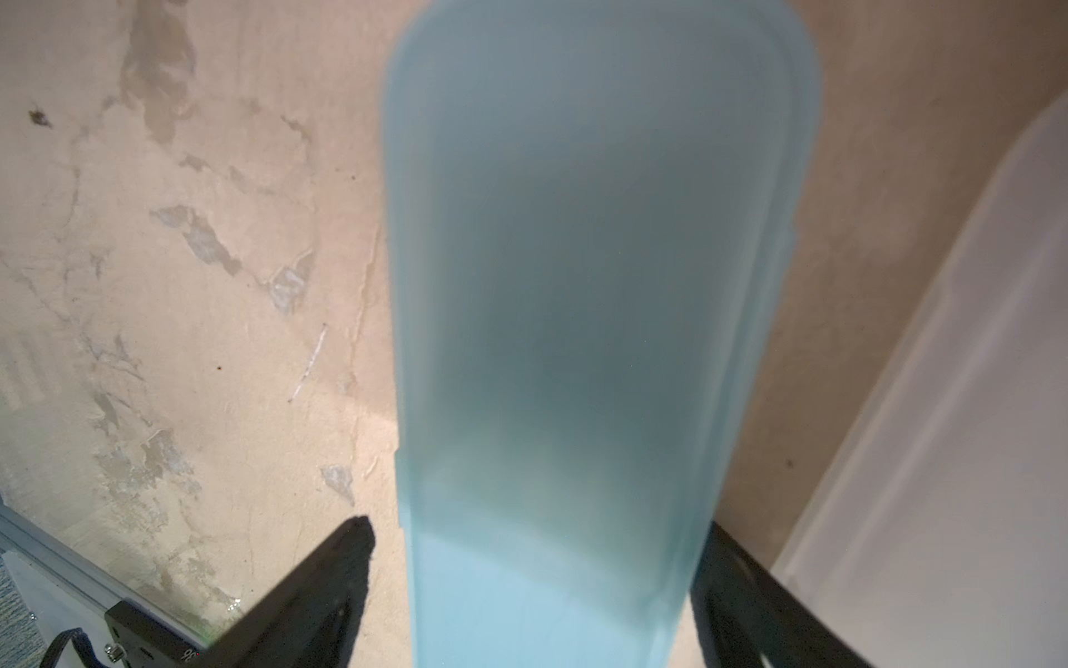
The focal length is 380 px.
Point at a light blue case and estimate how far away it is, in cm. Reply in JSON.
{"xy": [598, 133], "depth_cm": 7.6}
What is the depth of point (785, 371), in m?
0.077
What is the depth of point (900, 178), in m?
0.062
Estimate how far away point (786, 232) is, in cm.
7.0
